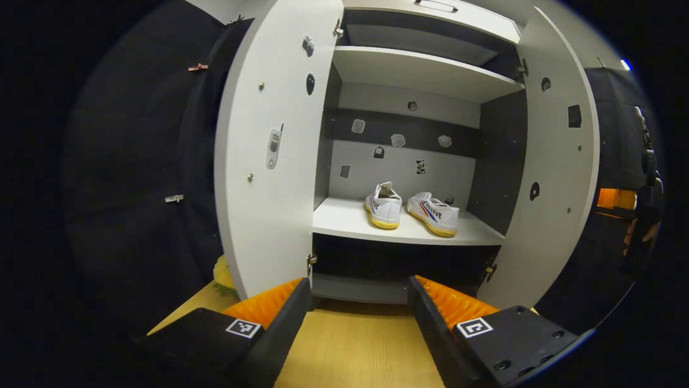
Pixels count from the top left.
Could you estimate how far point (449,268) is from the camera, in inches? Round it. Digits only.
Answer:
22
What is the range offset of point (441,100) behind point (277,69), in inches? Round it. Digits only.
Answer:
16
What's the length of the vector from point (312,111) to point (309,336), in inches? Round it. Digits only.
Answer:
23
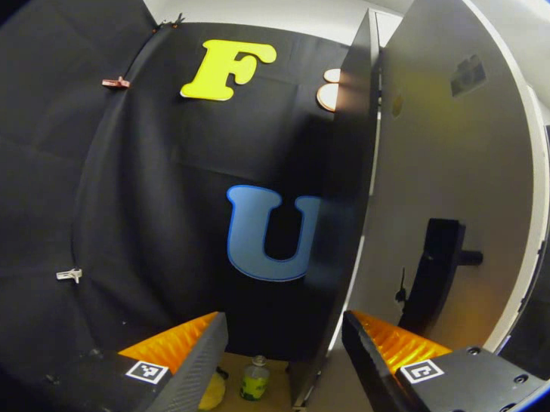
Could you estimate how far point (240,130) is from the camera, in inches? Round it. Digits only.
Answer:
27
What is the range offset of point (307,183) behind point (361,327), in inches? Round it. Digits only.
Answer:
23
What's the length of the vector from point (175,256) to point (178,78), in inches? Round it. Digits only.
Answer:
26
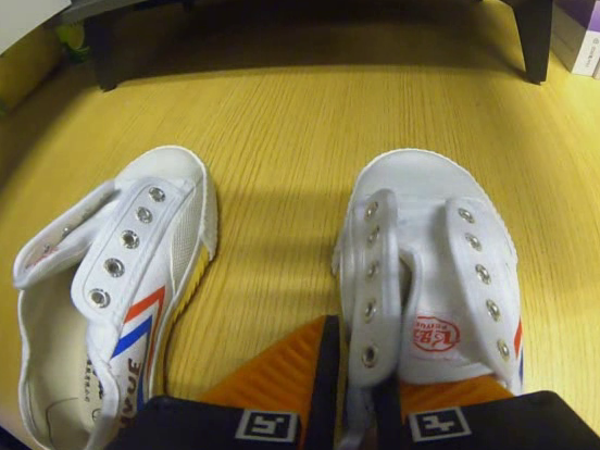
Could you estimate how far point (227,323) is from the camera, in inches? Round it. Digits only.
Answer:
7
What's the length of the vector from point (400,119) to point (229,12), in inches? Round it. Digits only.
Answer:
14
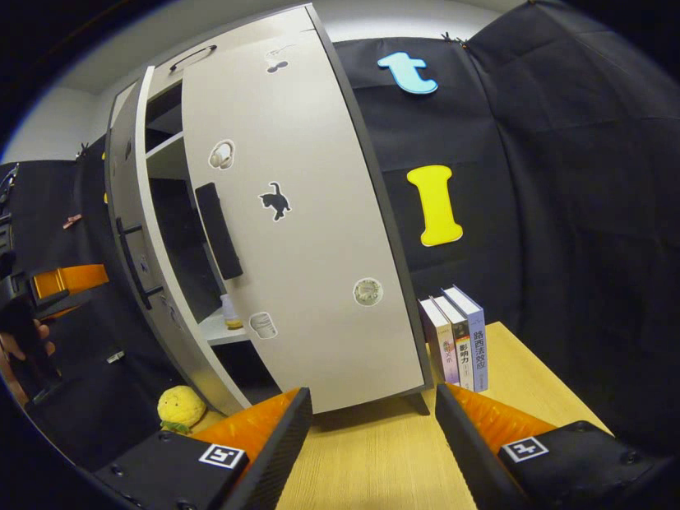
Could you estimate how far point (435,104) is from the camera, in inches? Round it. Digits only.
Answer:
29
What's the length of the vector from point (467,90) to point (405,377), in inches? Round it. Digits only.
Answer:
43
